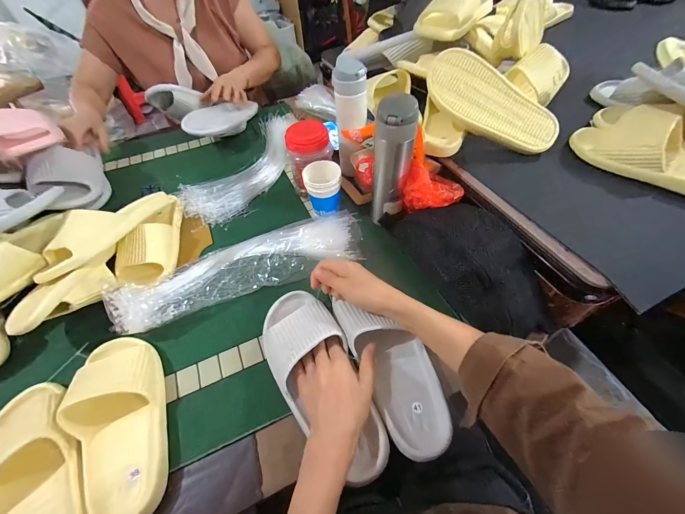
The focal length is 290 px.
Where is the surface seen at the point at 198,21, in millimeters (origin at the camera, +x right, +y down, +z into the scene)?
(-430, -704, 881)

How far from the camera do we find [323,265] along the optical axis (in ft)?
1.42

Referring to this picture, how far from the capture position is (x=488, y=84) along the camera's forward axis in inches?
20.22

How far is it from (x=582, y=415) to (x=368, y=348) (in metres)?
0.22

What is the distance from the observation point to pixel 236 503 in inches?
13.31

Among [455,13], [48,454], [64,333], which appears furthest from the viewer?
[455,13]

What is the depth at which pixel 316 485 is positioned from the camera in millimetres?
290

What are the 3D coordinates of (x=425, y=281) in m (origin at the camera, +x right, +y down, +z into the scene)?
(0.145, 0.043, 0.514)

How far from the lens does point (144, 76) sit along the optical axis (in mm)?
934

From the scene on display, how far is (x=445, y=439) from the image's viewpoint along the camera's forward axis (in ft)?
1.15

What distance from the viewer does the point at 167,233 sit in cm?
56.9

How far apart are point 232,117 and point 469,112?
62.9 cm

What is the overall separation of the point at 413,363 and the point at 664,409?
714 mm

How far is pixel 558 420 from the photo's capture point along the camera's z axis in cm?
26.6

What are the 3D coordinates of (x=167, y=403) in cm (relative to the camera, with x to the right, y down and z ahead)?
(-23.9, 20.0, 40.3)

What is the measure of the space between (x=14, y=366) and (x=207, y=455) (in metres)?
0.37

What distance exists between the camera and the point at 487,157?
1.792 ft

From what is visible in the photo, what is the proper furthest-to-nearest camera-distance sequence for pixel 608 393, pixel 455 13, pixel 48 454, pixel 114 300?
pixel 608 393 > pixel 455 13 > pixel 114 300 > pixel 48 454

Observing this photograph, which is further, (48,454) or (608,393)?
(608,393)

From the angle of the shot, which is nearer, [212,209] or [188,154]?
[212,209]

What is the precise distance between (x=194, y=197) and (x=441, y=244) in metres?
0.54

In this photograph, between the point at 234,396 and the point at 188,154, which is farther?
the point at 188,154

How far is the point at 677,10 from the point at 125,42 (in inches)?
69.73
